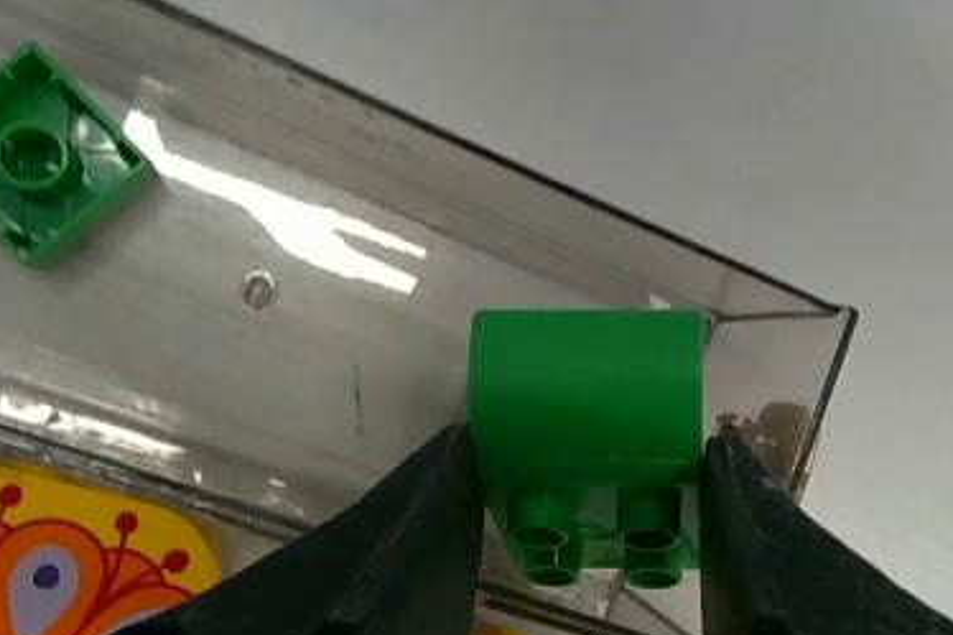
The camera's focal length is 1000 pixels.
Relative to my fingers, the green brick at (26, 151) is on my left.
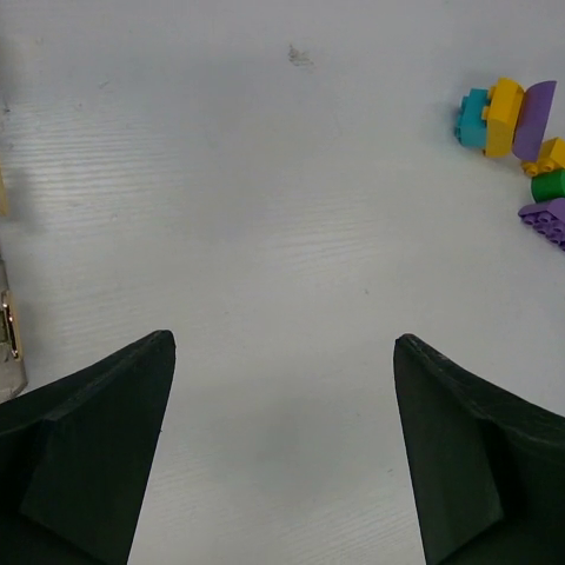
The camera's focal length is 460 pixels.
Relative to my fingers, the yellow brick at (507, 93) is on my right.
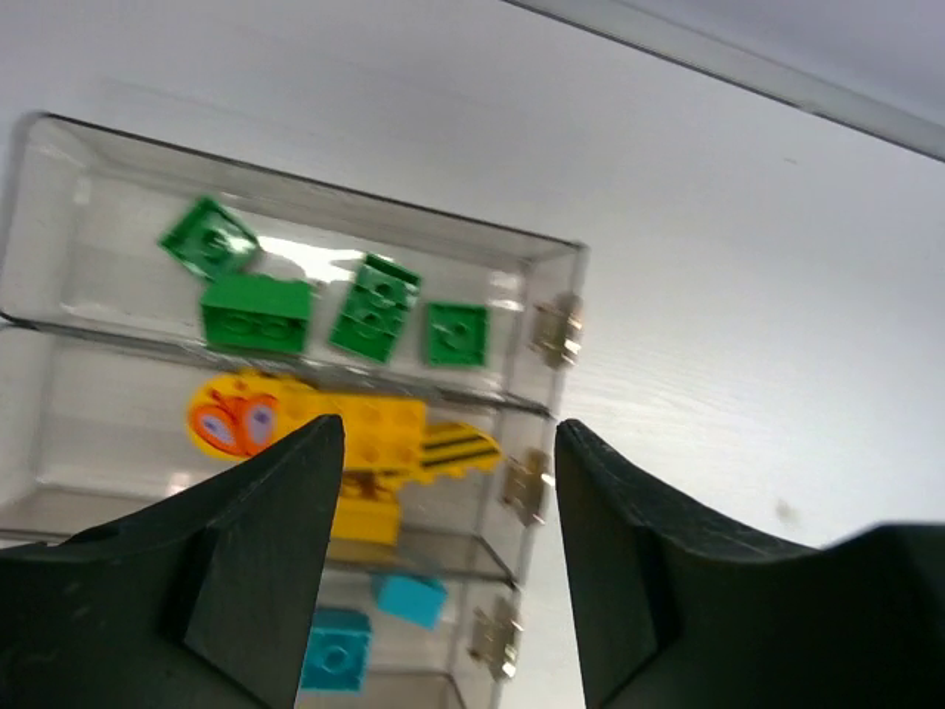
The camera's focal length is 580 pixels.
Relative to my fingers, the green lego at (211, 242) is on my left.
